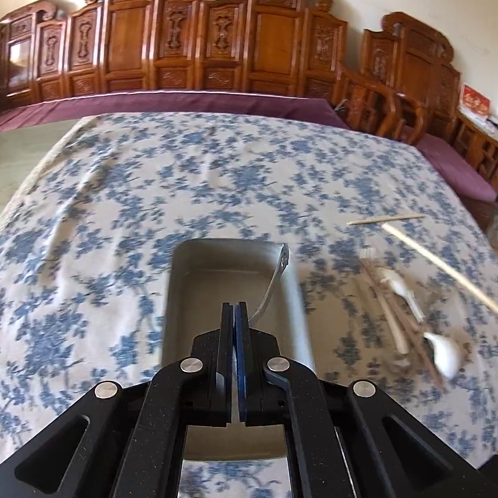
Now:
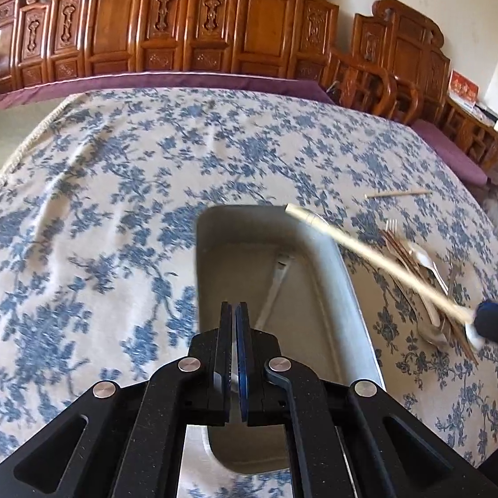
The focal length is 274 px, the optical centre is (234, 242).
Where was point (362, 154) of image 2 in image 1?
[355, 179]
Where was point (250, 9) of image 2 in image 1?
[259, 27]
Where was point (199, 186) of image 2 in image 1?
[189, 215]
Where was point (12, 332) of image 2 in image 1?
[23, 333]
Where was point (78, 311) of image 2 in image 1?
[78, 320]
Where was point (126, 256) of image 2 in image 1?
[120, 276]
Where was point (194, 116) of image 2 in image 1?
[194, 143]
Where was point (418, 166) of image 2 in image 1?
[414, 189]
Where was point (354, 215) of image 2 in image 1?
[333, 243]
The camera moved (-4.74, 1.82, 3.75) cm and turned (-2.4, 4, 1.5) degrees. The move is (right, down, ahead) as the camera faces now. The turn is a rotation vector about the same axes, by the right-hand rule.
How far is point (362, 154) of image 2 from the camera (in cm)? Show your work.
In image 1: (355, 179)
Lens distortion: too large to triangulate
Depth by eye ≈ 47.3 cm
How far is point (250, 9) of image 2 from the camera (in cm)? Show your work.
In image 1: (259, 27)
Lens distortion: too large to triangulate
Depth by eye ≈ 90.5 cm
